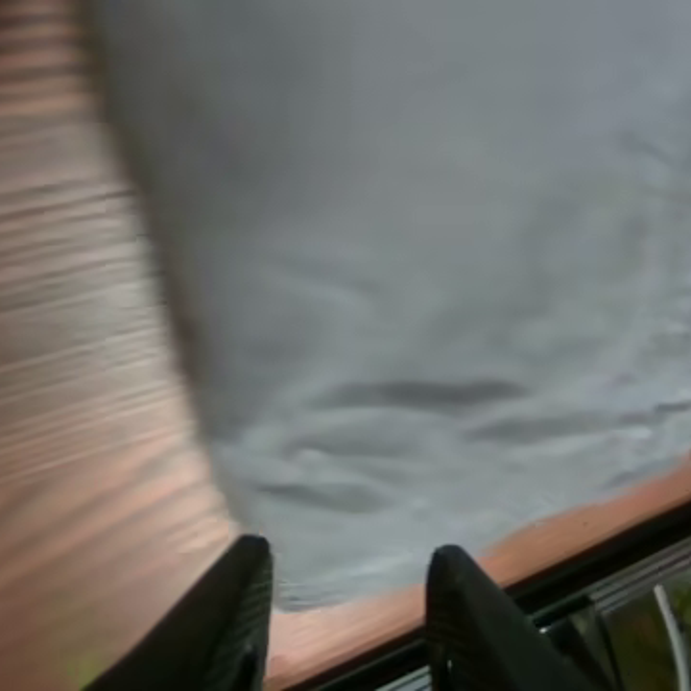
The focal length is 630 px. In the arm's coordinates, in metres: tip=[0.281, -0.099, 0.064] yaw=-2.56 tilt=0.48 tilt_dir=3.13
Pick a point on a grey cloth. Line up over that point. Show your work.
Grey cloth: at (505, 252)
Spot straight below the gripper: (223, 293)
Gap right in the image ≈ 0.081 m
Gap up in the image ≈ -0.009 m (as if seen from straight overhead; perspective puts the point's pixel above the landing spot)
Image right, in the arm's axes = (cos(yaw), sin(yaw)) = (cos(-2.56), sin(-2.56)) = (-0.836, -0.549)
Image up, in the arm's axes = (-sin(yaw), cos(yaw)) = (0.549, -0.836)
Move = gap right * image right + gap up * image up = 0.081 * (-0.836, -0.549) + (-0.009) * (0.549, -0.836) = (-0.073, -0.037) m
Target = tip + move = (0.281, -0.099) + (-0.073, -0.037) = (0.208, -0.136) m
Distance to move = sqrt((-0.073)^2 + (-0.037)^2) = 0.082 m
Lined up to begin with (within 0.02 m)? 0.082 >= 0.02, so no
